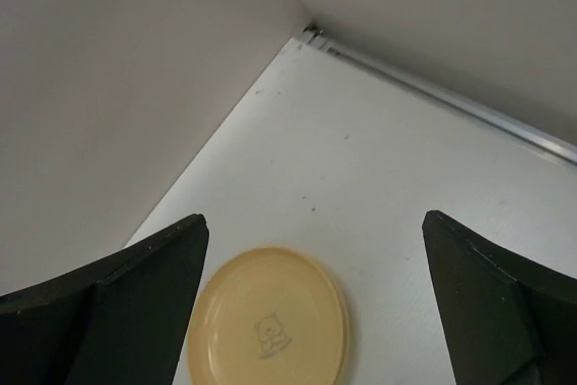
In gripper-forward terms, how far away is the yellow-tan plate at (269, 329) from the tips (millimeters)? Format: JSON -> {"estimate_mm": 80}
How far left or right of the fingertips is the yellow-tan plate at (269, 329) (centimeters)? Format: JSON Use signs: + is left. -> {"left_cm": 6.5}
